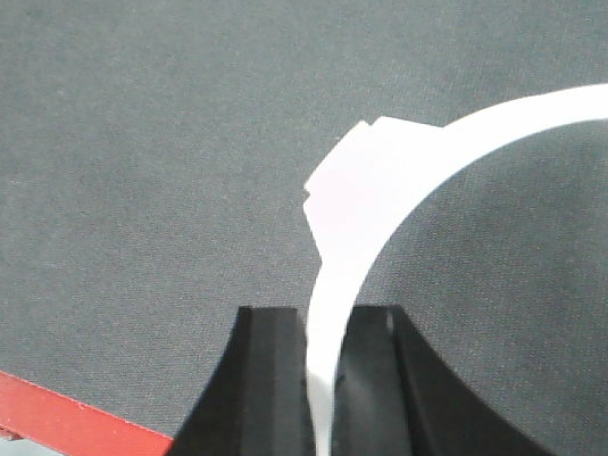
Q: From where this photo was taken, how far away is point <556, 250>? (Unit: cm)
A: 28.8
Q: From where this photo was taken, how far away is point <398, 205>? (Unit: cm)
A: 10.0
Q: From where this photo was taken, how far away is point <498, 285>? (Unit: cm)
A: 29.1
Q: From where this photo was taken, how far away is point <90, 117>? (Unit: cm)
A: 39.2
Q: From where this photo was taken, how far away is point <339, 94>? (Unit: cm)
A: 34.4
